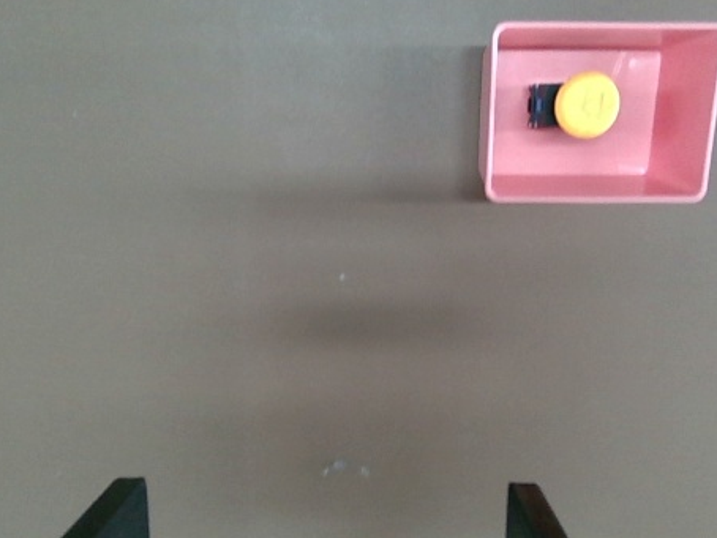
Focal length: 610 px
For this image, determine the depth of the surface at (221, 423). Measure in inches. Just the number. 20.3
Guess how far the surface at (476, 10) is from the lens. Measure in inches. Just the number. 16.9
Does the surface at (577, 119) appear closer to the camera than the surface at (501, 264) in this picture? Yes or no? Yes
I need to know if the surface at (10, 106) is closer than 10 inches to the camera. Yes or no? No
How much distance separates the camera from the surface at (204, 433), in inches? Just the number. 20.4
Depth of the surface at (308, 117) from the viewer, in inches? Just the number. 17.7
